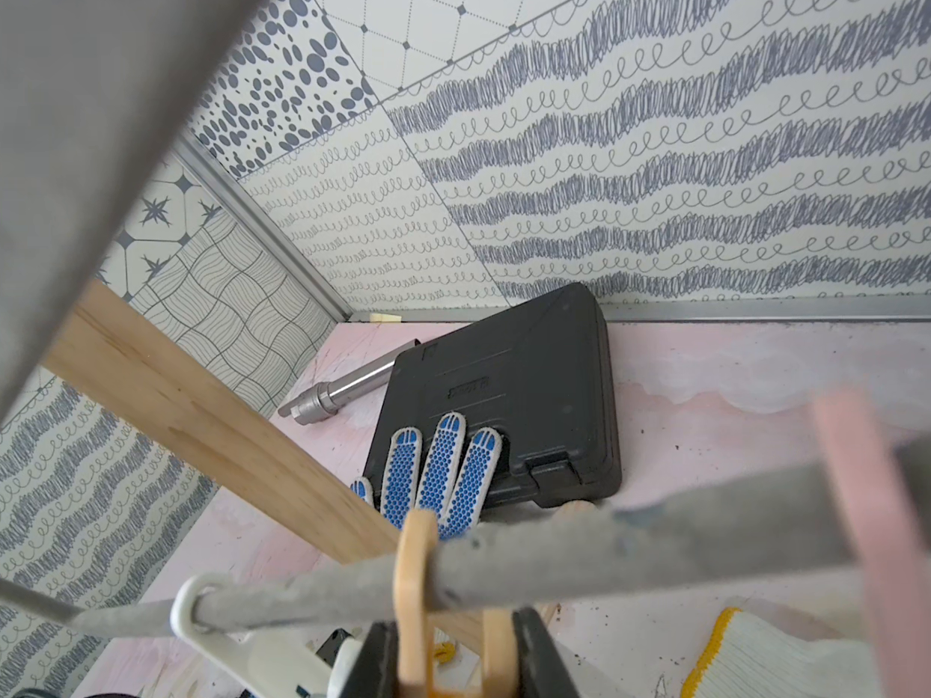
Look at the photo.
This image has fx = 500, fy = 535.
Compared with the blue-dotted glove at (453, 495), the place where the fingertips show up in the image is lower.
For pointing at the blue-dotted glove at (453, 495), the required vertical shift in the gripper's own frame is down.
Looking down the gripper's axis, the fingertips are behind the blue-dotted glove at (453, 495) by 10.1in.
